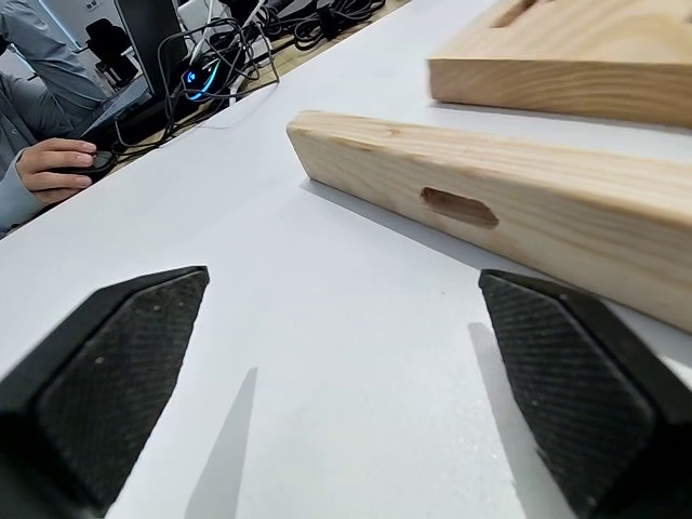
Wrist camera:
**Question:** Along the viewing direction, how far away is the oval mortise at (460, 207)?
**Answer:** 0.129 m

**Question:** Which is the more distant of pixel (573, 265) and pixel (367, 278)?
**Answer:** pixel (367, 278)

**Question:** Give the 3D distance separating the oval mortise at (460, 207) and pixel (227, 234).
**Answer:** 0.147 m

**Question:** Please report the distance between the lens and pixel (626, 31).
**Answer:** 0.141 m

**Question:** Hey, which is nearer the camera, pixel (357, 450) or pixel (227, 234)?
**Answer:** pixel (357, 450)

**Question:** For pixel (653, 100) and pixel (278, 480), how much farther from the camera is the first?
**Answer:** 0.029 m

